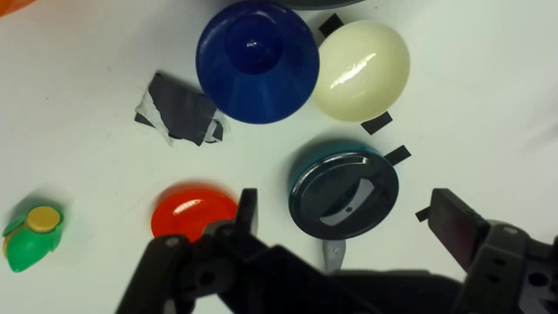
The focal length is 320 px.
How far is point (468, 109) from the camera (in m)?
0.322
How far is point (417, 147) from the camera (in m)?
0.338
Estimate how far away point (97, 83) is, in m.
0.271
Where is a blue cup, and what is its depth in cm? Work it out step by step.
Pixel: (256, 53)
Edge pixels: (196, 56), (319, 68)
Apparent size = sqrt((319 - 196)**2 + (68 - 56)**2) = 124 px
Actual size ~ 7.9 cm
Distance = focal length * actual size / apparent size = 320 * 7.9 / 124 = 20.4 cm
